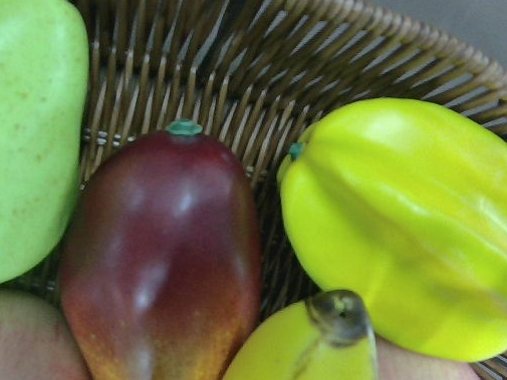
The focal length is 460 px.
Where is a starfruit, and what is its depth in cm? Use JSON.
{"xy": [406, 198], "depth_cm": 12.7}
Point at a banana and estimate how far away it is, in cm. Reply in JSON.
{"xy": [305, 366], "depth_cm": 11.4}
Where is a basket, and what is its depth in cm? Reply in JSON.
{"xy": [216, 39], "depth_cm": 14.8}
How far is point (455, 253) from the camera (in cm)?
12.6
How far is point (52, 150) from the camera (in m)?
0.12
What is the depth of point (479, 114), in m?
0.15
